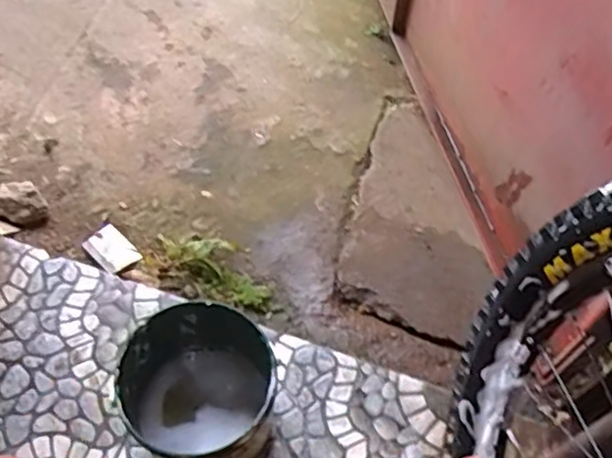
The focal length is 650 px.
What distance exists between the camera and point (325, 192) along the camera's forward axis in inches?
44.53

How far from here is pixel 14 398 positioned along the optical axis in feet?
2.881

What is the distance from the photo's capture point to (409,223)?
109.4cm

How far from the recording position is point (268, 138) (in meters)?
1.203

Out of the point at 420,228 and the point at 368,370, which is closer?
the point at 368,370

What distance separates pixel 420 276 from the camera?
1.035 m

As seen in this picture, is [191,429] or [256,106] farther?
[256,106]

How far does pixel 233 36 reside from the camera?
1.365 m

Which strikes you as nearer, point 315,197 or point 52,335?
point 52,335

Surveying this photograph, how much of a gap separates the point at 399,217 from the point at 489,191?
0.514ft

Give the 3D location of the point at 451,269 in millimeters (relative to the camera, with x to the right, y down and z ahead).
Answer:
(233, 65, 1042)

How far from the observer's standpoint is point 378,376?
92.1 centimetres

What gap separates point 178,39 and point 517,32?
0.750 meters

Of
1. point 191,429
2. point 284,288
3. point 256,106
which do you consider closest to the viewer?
point 191,429

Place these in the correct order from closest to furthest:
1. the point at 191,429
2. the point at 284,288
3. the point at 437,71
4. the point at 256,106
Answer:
the point at 191,429 < the point at 284,288 < the point at 437,71 < the point at 256,106

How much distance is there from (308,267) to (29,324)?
16.75 inches

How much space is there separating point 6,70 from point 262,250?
0.647 m

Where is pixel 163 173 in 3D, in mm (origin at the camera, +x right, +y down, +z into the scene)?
(-250, -97, 1139)

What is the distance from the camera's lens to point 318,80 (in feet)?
4.229

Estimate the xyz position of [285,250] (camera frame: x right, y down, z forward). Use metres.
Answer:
(-0.034, 0.035, 1.069)

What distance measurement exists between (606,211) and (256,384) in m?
0.498

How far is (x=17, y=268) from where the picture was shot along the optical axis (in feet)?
3.176

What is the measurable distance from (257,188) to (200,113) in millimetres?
206
